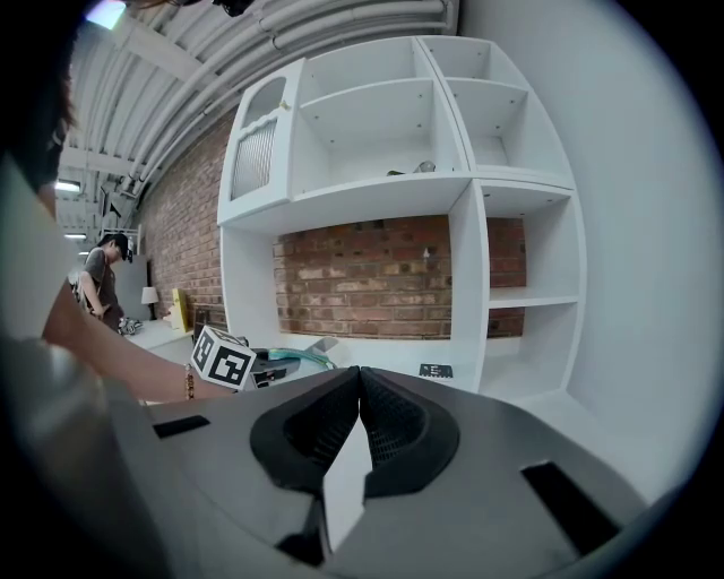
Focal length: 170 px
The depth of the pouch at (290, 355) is 32.3 cm.
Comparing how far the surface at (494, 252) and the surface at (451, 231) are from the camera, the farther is the surface at (494, 252).
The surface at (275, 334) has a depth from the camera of 68.0 cm.
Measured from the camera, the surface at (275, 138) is 35.7 cm away.
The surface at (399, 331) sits 65.4 cm from the camera.
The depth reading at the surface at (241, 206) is 39.8 cm.
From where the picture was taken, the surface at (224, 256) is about 46.0 cm away.
